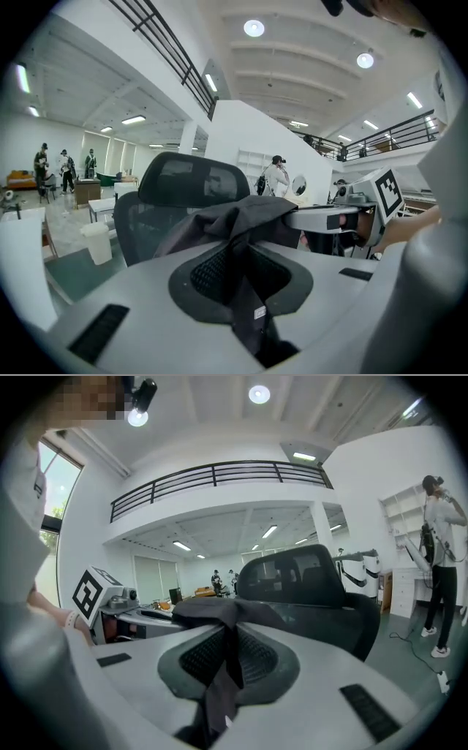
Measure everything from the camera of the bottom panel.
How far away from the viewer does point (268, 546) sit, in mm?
Roughly 5267mm.
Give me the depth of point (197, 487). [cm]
Its depth is about 200.6cm.
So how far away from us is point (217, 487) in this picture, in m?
About 1.811m.
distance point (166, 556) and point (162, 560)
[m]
Around 0.264m, point to point.
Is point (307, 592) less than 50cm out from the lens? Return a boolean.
True
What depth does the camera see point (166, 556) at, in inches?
The depth is 189.5in.
